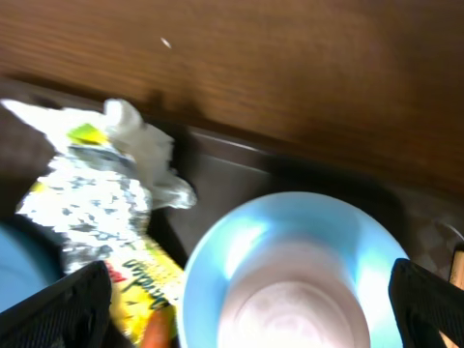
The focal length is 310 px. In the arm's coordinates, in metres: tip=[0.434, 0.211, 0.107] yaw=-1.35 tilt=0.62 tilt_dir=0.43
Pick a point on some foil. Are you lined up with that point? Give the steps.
Foil: pixel (87, 201)
Where the gripper would land if it went straight down: (252, 275)
Offset right in the picture: about -0.101 m
Offset up in the picture: about 0.032 m
Picture right, in the arm's axes = (cos(yaw), sin(yaw)) = (cos(-1.35), sin(-1.35)) = (0.219, -0.976)
Picture up, in the arm's axes = (-sin(yaw), cos(yaw)) = (0.976, 0.219)
Move = offset right * picture right + offset up * picture up = -0.101 * (0.219, -0.976) + 0.032 * (0.976, 0.219) = (0.009, 0.106) m
Goal = tip + move = (0.434, 0.211) + (0.009, 0.106) = (0.443, 0.317) m
Length of the move = sqrt(0.009^2 + 0.106^2) = 0.106 m
Lined up (within 0.02 m)? 0.106 >= 0.02, so no
